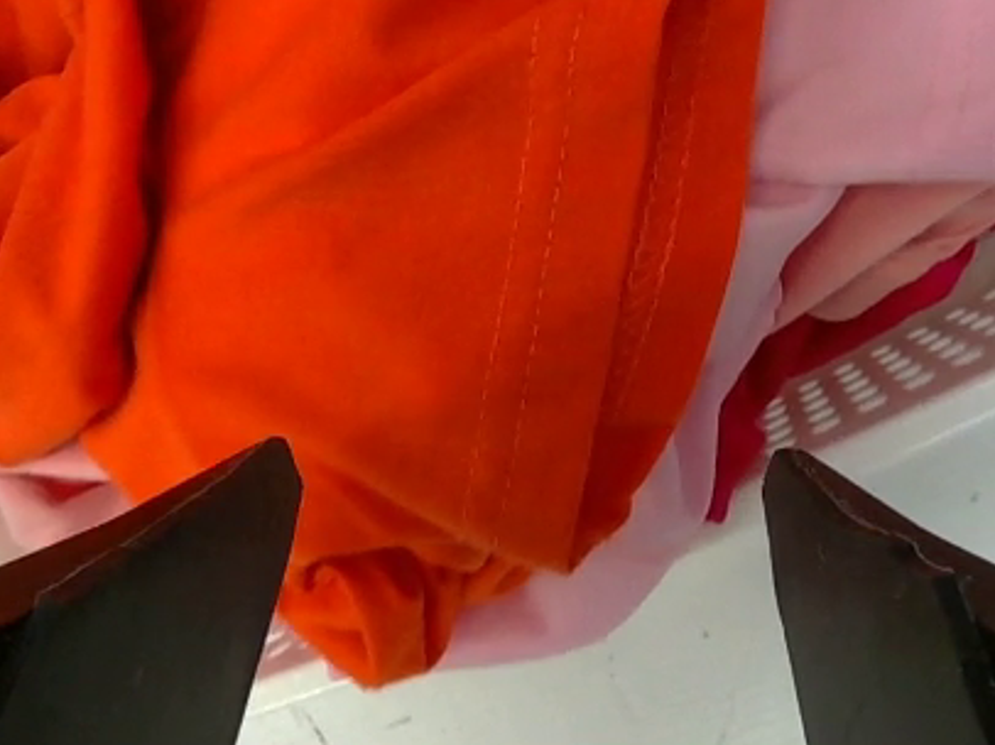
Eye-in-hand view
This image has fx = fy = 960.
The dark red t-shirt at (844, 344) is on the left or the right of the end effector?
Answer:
right
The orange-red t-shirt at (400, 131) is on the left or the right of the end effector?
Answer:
left
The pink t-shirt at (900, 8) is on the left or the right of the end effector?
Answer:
right
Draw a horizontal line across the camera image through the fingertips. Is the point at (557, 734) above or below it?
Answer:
below
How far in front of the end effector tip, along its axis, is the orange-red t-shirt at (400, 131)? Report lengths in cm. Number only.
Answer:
5.0
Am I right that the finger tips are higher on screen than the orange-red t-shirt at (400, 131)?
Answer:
no
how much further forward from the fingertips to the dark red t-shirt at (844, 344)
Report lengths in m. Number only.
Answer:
0.085
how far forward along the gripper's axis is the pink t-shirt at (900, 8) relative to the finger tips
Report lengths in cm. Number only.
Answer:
7.7
